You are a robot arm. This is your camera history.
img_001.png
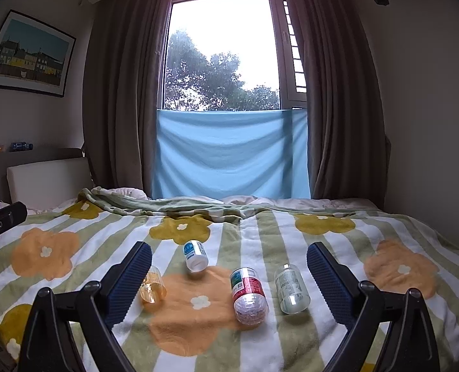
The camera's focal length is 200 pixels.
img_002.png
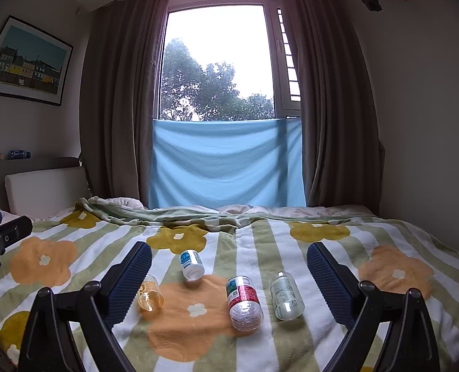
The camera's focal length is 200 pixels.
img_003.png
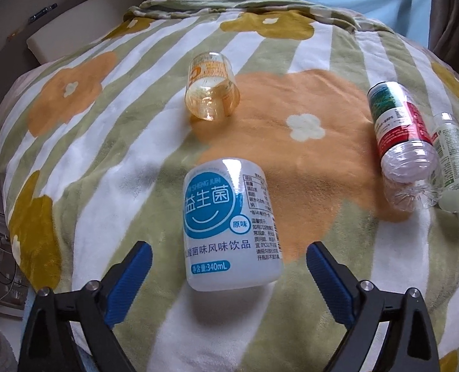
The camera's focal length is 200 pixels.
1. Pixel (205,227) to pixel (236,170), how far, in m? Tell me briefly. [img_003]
Estimated: 0.038 m.
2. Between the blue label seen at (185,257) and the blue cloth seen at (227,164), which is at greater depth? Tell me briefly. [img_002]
The blue cloth sits farther back.
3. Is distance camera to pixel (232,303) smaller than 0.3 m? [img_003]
Yes.
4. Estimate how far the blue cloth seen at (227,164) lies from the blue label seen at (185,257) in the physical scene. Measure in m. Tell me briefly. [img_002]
Somewhere around 0.883 m.
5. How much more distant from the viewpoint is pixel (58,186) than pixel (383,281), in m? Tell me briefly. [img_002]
That's about 0.475 m.
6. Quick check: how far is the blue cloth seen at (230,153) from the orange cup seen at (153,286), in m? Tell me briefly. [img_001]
About 1.044 m.
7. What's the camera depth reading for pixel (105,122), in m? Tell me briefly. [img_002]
Its depth is about 1.089 m.
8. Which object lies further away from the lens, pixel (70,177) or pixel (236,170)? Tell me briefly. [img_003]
It's pixel (70,177).
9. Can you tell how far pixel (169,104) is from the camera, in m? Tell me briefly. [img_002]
It's 1.317 m away.
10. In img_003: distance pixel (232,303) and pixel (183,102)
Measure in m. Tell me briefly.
Estimated: 0.244 m.
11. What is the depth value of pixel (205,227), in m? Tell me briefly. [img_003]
I'd say 0.103 m.
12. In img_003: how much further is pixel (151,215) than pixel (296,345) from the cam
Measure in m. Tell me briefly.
Approximately 0.077 m.
